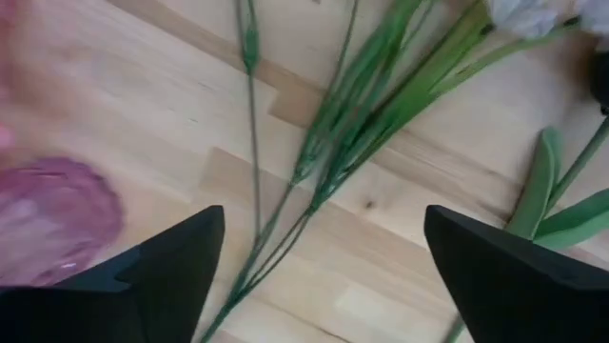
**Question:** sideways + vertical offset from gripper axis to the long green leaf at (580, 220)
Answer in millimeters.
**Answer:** right: 127 millimeters; down: 22 millimeters

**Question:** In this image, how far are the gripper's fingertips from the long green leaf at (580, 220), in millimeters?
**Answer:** 134 millimeters

